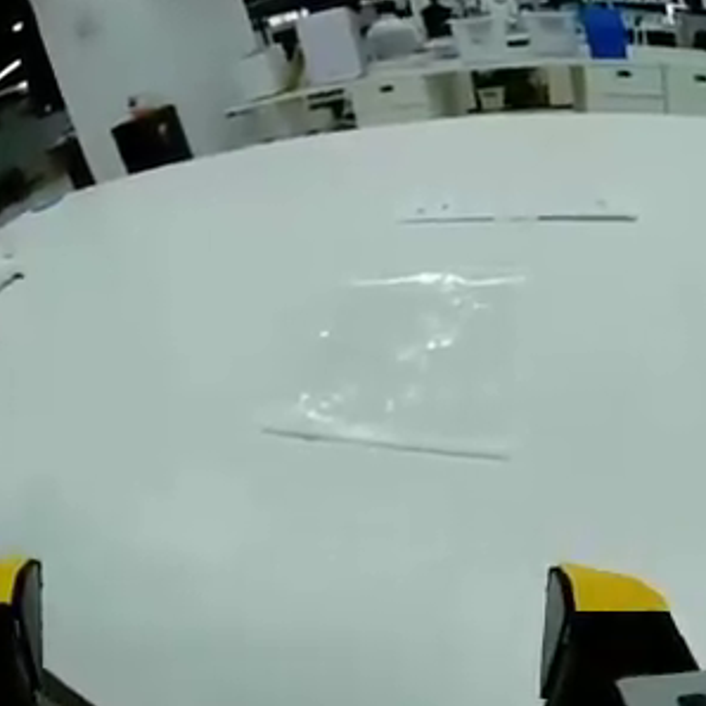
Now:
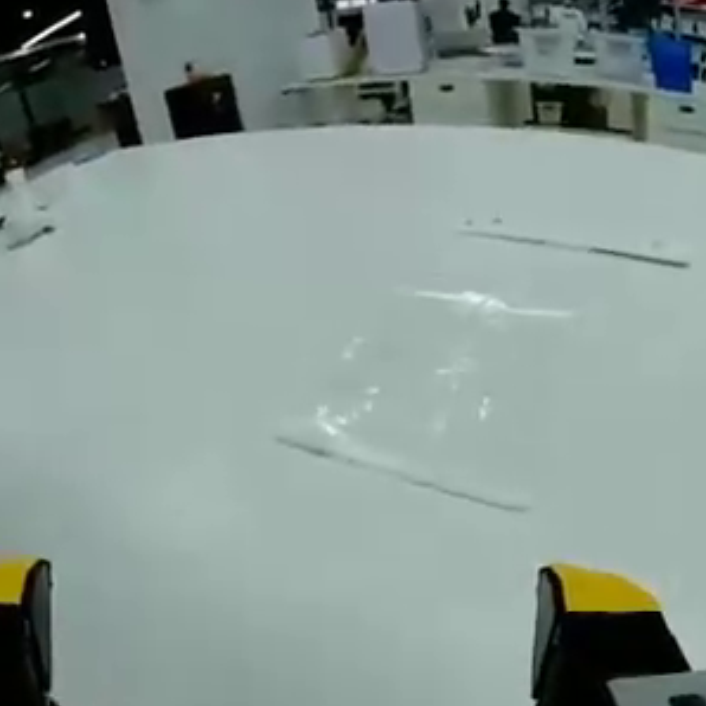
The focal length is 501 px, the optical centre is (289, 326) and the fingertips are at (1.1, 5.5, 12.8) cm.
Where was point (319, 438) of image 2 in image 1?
[301, 423]
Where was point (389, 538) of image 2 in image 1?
[380, 503]
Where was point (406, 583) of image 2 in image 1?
[402, 541]
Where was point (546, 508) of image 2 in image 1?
[525, 454]
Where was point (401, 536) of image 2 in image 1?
[391, 499]
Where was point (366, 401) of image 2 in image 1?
[342, 385]
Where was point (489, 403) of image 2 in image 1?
[460, 369]
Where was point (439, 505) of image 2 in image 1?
[423, 467]
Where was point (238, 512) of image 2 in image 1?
[233, 501]
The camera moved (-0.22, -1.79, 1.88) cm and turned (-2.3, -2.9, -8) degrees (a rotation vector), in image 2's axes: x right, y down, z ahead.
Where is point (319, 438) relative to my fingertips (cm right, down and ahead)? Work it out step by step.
Match in image 1: (301, 423)
Lens distortion: small
With the camera's turn undone = (301, 423) rotated by (2.3, 2.9, 8) degrees = (314, 405)
Disparity in y = 405 - 438 = -33 px
Pixels from centre = 405 - 326 = 79 px
Depth = (focal length * move down - pixels from centre * move ahead) / disparity = (501 * (-1.79) - 79 * 1.88) / (-33) = (-896.79 - 148.52) / (-33) = -1045.31 / (-33) = 31.7 cm
Right of the camera = (x - centre x) * depth / focal length = (319 - 289) * 31.7 / 501 = 1.9 cm
Down from the camera = (y - centre y) * depth / focal length = (438 - 326) * 31.7 / 501 = 7.1 cm
From the fingertips = (right, down, depth) - fingertips = (1.9, 7.1, 31.7) - (1.1, 5.5, 12.8) = (0.8, 1.6, 18.9) cm
Between the fingers? no
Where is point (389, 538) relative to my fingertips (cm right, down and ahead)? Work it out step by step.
Match in image 1: (380, 503)
Lens distortion: too large to triangulate
Estimated depth: about 24.8 cm
Right of the camera: about 5.4 cm
Down from the camera: about 11.4 cm
From the fingertips = (right, down, depth) - fingertips = (5.4, 11.4, 24.8) - (1.1, 5.5, 12.8) = (4.3, 5.9, 12.0) cm
Between the fingers? no
